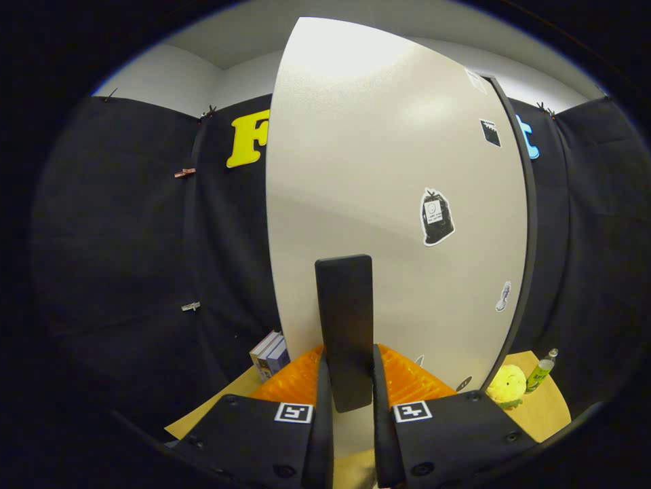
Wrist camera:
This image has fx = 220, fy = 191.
How far away from the viewer does the spot at pixel <485, 380> sit? Roughly is fine. Approximately 26 cm
depth from camera for the yellow plush toy at pixel <506, 384>
Roughly is fine. Approximately 33 cm
How far away from the viewer does the spot at pixel <188, 156> sit? Roughly is fine. Approximately 83 cm
For this image, is the spot at pixel <227, 373> less than 200 cm away from the camera? Reply YES or NO. YES
In this picture, how far from the camera is the spot at pixel <228, 223>? Roughly is fine. Approximately 83 cm
what depth is the spot at pixel <175, 221> at
Roughly is fine. Approximately 78 cm
Of the spot at pixel <496, 377> and the spot at pixel <249, 382>, is the latter farther from the camera? Reply YES or NO. YES
